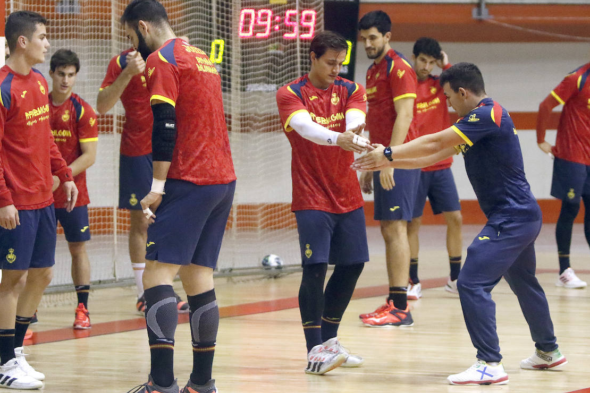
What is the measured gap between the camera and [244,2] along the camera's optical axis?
20.6 m

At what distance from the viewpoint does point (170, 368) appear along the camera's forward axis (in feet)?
25.4

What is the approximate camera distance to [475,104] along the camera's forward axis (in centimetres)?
911

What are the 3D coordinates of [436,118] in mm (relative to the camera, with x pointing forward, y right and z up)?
(15360, 1263, 702)

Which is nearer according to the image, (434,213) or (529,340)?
(529,340)

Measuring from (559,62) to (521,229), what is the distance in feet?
71.2

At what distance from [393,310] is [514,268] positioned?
3.14 metres

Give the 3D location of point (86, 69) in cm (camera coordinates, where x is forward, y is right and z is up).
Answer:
(2159, -263, 160)

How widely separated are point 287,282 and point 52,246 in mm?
8435

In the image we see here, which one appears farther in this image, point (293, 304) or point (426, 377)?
point (293, 304)

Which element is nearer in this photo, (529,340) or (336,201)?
(336,201)

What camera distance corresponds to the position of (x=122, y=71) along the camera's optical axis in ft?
40.4

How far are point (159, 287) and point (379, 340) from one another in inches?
151

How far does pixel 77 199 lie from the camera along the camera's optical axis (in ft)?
40.0

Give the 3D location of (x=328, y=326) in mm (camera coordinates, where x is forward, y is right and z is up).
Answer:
(9661, 187, -732)

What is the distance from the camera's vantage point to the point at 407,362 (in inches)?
389

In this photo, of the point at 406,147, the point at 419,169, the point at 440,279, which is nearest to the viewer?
the point at 406,147

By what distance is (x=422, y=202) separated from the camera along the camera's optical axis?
15036 mm

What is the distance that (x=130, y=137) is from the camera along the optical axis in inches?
510

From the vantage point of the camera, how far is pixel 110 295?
16.2 m

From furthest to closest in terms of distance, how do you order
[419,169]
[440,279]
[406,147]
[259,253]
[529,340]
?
1. [259,253]
2. [440,279]
3. [419,169]
4. [529,340]
5. [406,147]

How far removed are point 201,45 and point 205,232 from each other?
11745 millimetres

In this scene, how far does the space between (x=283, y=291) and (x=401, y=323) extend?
13.1 ft
